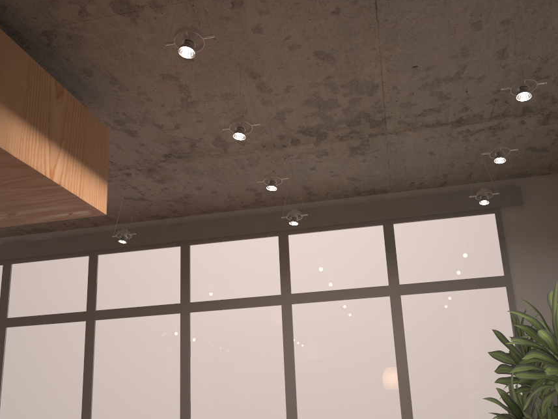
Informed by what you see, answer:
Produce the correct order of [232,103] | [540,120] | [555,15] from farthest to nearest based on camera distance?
[540,120] → [232,103] → [555,15]

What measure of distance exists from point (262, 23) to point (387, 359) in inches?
126

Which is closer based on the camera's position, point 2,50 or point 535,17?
point 2,50

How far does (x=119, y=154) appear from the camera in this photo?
4.52 meters

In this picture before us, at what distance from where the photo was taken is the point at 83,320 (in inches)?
229

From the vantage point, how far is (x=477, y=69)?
363 centimetres

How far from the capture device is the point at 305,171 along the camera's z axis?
500 centimetres

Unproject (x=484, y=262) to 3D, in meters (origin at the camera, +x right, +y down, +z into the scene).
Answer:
(1.85, 0.48, 5.16)

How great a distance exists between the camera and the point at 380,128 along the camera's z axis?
4.30 meters

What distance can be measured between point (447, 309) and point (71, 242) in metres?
3.87

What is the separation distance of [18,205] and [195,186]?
2.02 m

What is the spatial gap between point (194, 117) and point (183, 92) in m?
0.33

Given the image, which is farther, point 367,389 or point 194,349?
point 194,349

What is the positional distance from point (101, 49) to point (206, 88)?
69 cm

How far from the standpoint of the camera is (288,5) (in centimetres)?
301

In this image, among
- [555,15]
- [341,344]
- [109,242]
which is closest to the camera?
[555,15]

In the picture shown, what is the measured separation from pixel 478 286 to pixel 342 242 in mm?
1292

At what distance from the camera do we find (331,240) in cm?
553

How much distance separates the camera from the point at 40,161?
293 centimetres

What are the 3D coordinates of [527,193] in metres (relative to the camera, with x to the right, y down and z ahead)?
(2.28, -0.14, 5.29)

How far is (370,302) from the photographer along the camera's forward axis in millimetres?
5262

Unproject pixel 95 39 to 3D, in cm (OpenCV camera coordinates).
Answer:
(-99, -92, 320)

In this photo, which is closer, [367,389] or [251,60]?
[251,60]
